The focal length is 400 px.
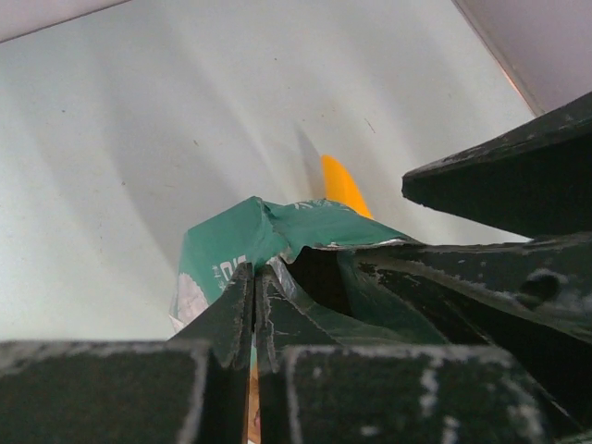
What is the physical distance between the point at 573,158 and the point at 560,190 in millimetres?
14

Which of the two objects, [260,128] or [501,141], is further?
[260,128]

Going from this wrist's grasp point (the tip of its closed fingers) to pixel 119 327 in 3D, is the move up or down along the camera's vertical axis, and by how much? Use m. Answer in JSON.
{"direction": "down", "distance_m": 0.101}

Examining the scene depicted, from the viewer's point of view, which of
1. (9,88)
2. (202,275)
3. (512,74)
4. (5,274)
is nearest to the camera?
(202,275)

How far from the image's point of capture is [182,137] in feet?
1.66

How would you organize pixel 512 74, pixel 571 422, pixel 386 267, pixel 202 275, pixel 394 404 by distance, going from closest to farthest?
pixel 394 404 < pixel 571 422 < pixel 386 267 < pixel 202 275 < pixel 512 74

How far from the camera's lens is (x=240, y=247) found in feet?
0.51

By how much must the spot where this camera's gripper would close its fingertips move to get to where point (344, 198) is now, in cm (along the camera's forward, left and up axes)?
(32.2, -7.0, 4.7)

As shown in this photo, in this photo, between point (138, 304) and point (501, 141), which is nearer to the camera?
point (501, 141)

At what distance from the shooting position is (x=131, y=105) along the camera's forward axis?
502mm

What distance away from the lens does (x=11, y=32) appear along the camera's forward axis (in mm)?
486

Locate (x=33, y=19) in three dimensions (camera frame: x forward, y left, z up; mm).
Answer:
(489, 344, 265)

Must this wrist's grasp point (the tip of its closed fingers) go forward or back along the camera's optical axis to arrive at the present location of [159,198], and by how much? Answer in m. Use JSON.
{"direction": "forward", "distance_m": 0.331}

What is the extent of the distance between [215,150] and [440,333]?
430mm

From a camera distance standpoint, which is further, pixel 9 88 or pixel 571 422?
pixel 9 88

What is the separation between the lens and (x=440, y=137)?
0.58 metres

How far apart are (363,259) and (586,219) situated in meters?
0.07

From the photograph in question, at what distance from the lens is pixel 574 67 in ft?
2.05

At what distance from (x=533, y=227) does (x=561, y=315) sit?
7.7cm

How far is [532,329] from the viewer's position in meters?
0.10

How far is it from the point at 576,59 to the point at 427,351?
75.1cm

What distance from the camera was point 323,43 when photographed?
586 mm

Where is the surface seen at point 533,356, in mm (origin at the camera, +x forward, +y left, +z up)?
(107, -60, -34)

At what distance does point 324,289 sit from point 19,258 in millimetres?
426

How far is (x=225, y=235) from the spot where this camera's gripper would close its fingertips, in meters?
0.03

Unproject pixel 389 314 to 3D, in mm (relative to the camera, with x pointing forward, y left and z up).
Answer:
(144, -33, -33)

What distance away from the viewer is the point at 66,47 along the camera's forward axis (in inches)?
19.77
